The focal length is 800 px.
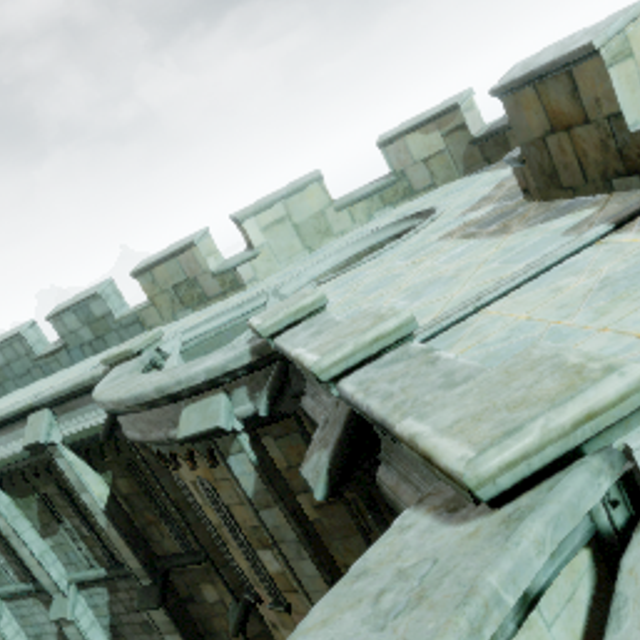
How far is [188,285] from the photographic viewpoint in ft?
63.1

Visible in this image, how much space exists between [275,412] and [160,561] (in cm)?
956

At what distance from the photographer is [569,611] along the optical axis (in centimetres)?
313

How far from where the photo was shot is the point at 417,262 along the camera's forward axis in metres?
10.6

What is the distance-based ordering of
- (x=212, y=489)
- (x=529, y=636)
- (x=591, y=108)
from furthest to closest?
(x=212, y=489)
(x=591, y=108)
(x=529, y=636)

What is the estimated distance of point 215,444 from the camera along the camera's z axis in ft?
35.6

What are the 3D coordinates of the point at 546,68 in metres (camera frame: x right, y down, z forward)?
(2.37, -2.51, 8.58)

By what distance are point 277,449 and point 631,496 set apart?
25.7ft

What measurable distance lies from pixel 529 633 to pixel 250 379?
7.54 meters

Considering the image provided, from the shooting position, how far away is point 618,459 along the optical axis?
323cm

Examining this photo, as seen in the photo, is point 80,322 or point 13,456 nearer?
point 13,456

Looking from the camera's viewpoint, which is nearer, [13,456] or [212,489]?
[212,489]

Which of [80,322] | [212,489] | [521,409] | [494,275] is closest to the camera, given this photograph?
[521,409]

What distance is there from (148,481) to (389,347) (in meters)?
12.2

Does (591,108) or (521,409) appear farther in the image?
(591,108)

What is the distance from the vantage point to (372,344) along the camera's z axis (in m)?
6.24

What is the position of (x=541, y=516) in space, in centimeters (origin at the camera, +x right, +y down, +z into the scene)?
(87, 77, 297)

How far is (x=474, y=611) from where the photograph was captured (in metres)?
2.63

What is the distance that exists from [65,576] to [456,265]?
51.3ft

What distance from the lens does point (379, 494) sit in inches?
263

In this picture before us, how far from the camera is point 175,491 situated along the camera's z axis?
1414 cm

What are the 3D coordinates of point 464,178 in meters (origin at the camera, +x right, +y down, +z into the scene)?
(3.14, -2.88, 17.48)

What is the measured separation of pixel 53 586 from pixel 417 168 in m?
13.7
